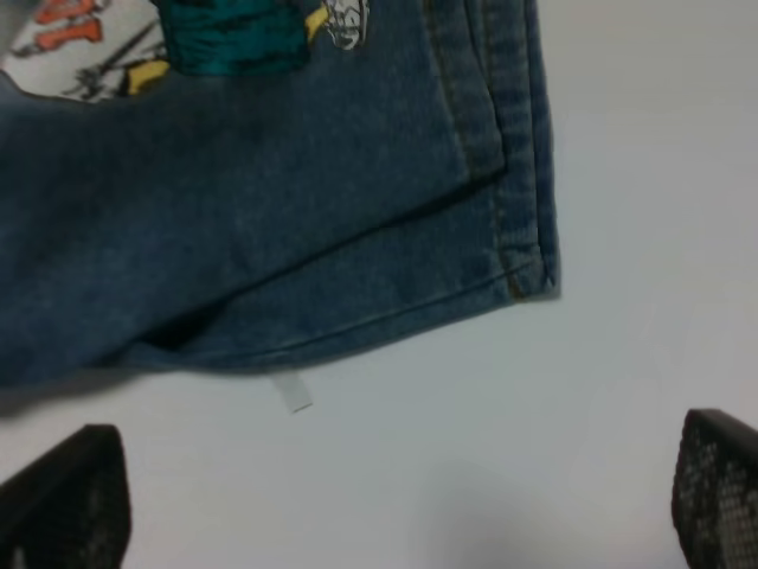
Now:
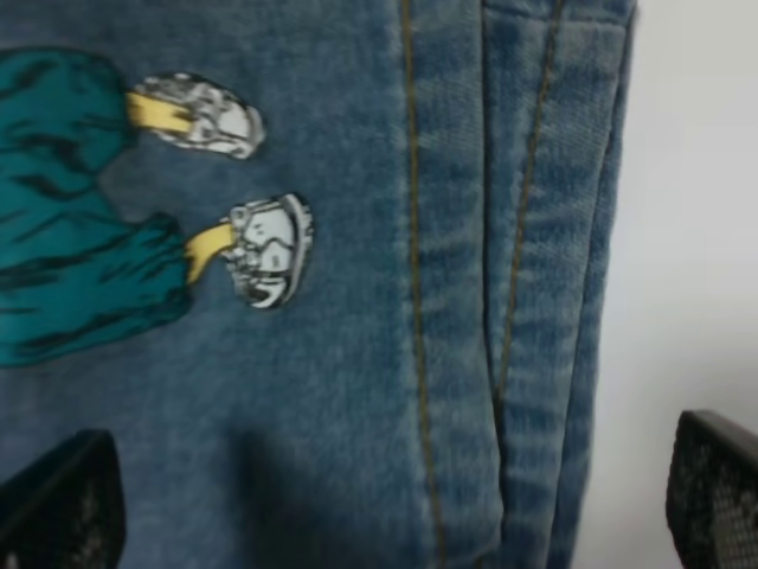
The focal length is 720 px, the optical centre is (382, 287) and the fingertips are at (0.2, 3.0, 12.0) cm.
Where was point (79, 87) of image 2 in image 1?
out of view
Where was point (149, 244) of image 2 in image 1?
[287, 15]
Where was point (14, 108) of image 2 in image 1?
out of view
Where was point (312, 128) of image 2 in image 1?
out of view
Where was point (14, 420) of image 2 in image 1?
[230, 115]
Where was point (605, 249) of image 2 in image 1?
out of view
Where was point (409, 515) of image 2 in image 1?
[448, 145]
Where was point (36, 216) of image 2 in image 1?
out of view
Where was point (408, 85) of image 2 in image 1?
out of view
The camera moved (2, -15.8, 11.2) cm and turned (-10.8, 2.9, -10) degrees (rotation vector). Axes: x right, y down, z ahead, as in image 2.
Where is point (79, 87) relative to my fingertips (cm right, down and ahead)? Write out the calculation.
Same point in image 1: out of view, so can't triangulate
Depth by eye ≈ 14.3 cm
Right of the camera = (x - centre x) × depth / focal length = (79 - 382) × 14.3 / 720 = -6.0 cm
Down from the camera = (y - centre y) × depth / focal length = (87 - 287) × 14.3 / 720 = -4.0 cm
Offset = (right, down, depth) - fingertips = (-6.0, -4.0, 14.3) - (0.2, 3.0, 12.0) = (-6.2, -7.0, 2.3) cm
Between the fingers? no
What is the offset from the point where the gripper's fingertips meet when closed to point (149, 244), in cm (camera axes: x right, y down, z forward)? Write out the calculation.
Same point in image 1: (287, 15)
Lens distortion: small
Corrected for the turn = (287, 15) rotated by (10.8, -2.9, 10) degrees = (305, -174)
Disparity in y = -174 - 244 = -418 px
Pixels from centre = -174 - 287 = -461 px
Depth = (focal length × move down - pixels from centre × move ahead) / disparity = (720 × (-15.8) - (-461) × 11.2) / (-418) = (-11376 - (-5163.2)) / (-418) = -6212.8 / (-418) = 14.9 cm
Right of the camera = (x - centre x) × depth / focal length = (149 - 382) × 14.9 / 720 = -4.8 cm
Down from the camera = (y - centre y) × depth / focal length = (244 - 287) × 14.9 / 720 = -0.9 cm
Offset = (right, down, depth) - fingertips = (-4.8, -0.9, 14.9) - (0.2, 3.0, 12.0) = (-5.0, -3.9, 2.9) cm
Between the fingers? no
